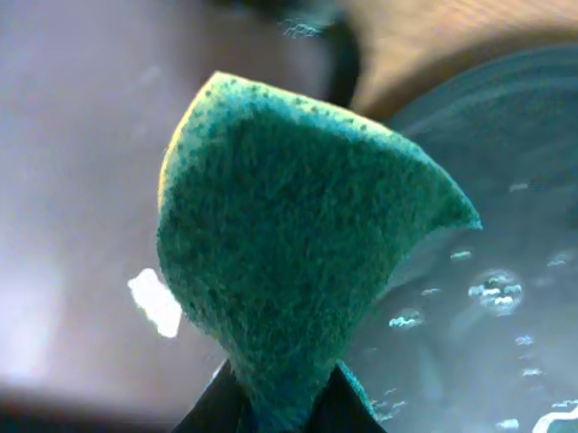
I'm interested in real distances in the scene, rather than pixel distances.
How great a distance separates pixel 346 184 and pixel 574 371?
33.1cm

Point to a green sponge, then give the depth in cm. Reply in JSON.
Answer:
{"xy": [301, 229], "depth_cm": 6.5}

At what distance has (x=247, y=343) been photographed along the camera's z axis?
6.5 centimetres

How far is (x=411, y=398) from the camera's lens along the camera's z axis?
0.905 feet

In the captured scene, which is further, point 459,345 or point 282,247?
point 459,345

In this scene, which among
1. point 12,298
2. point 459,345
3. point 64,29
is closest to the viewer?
point 64,29

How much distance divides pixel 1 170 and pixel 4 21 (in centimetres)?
7.2

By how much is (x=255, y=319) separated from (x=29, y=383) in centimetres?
23.3

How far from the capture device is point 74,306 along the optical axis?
0.220 meters

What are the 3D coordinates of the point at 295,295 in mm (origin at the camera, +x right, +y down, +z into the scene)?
(1, 13, 65)

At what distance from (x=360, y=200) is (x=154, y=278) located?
0.186 meters

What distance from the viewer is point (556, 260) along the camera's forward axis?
27.0 cm

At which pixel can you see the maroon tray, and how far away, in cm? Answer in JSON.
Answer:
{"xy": [49, 206], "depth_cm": 20.5}

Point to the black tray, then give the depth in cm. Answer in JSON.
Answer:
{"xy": [543, 241], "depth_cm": 26.4}

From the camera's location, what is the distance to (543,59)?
22.5cm

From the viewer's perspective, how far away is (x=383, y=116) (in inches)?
9.07

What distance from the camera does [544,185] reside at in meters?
0.255

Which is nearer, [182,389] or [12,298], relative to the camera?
[12,298]

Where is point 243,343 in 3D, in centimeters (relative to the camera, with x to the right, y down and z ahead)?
(-0.8, 2.1, 6.5)

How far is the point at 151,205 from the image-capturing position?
0.215 meters
